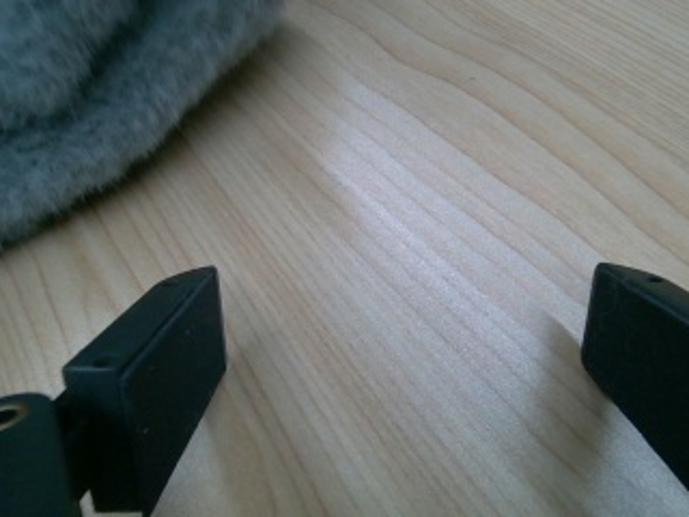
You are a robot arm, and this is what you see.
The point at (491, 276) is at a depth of 11.1 cm.
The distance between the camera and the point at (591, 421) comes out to 9.4 cm.
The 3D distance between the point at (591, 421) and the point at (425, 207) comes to 6.2 cm.
